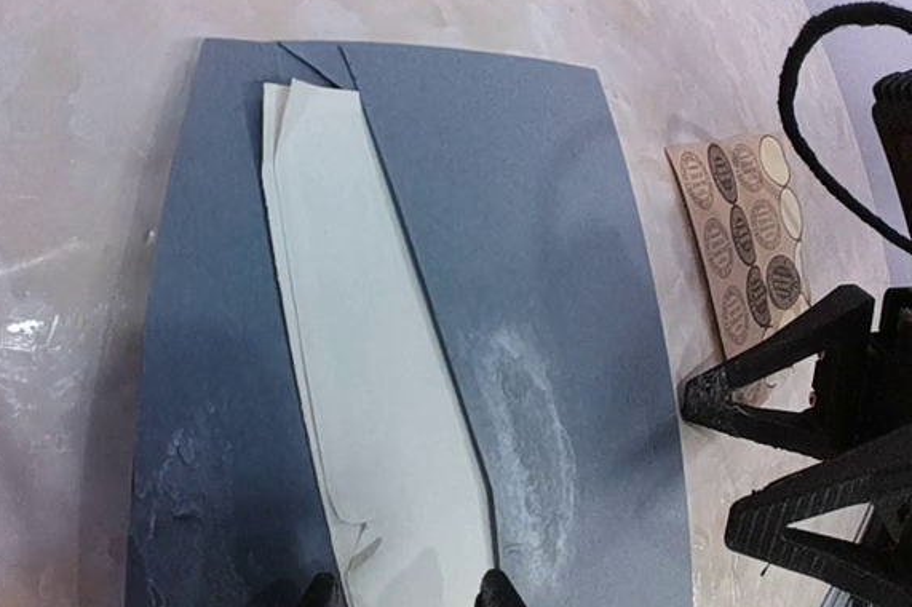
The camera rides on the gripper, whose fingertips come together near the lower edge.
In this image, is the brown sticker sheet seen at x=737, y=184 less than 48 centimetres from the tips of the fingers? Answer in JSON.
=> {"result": true}
